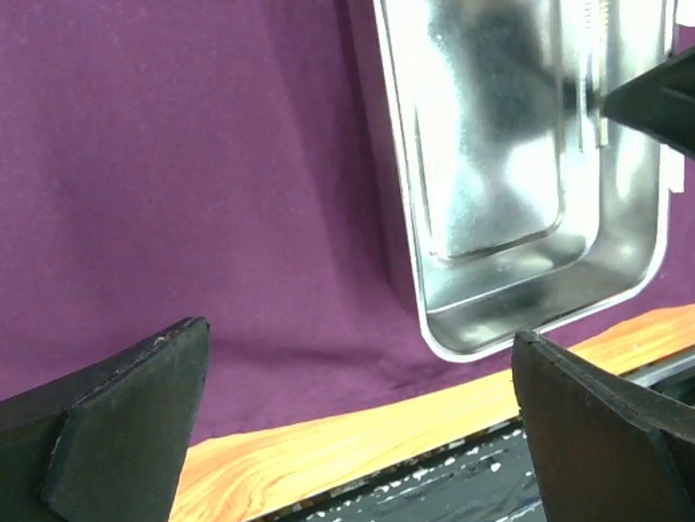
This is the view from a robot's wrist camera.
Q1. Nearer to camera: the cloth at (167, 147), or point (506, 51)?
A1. the cloth at (167, 147)

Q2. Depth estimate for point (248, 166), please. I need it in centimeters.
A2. 25.3 cm

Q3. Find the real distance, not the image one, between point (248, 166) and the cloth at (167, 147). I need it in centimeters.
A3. 3.8 cm

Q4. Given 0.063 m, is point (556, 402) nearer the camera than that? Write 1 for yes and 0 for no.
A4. 0

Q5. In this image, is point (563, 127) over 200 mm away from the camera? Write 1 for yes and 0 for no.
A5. 1

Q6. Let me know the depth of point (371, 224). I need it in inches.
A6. 11.2 in

